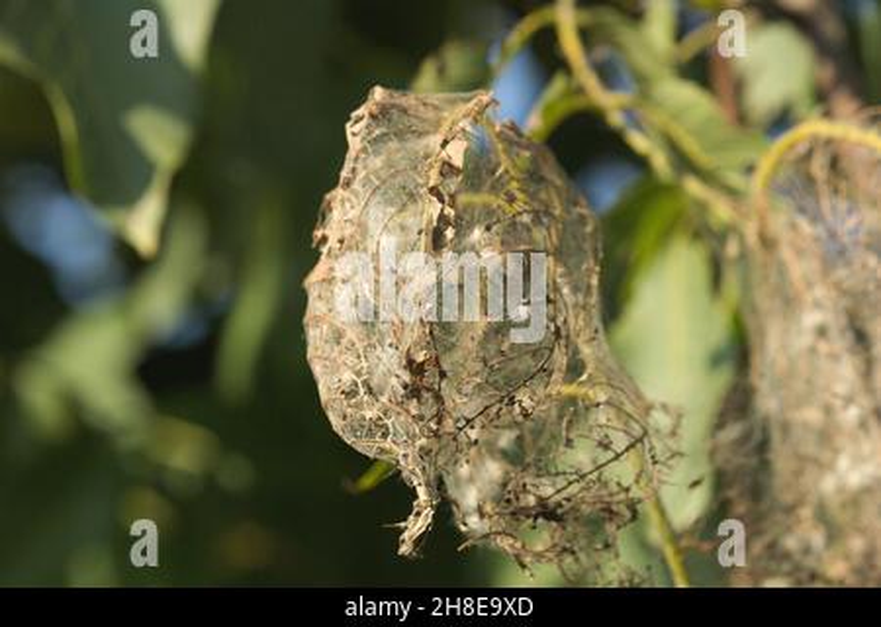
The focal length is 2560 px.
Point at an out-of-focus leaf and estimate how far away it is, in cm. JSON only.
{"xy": [682, 361], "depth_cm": 81.9}
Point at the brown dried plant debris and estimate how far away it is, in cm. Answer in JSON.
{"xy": [474, 371], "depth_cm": 60.6}
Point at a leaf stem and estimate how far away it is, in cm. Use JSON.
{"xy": [650, 502], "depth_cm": 67.6}
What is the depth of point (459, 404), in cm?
60.5
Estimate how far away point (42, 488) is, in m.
1.081
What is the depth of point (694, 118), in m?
0.787
